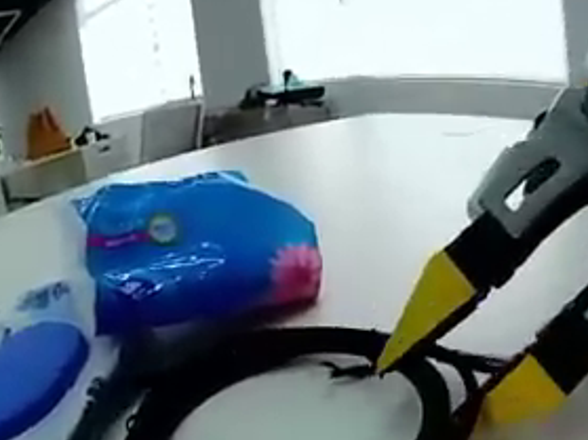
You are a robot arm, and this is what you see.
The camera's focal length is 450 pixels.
(1) Quick one: depth of the shiny blue packet at <197, 249>?
Solution: about 23.9cm
(2) I'd like the distance from the camera to the spot at pixel <580, 224>.
Solution: about 36.6cm
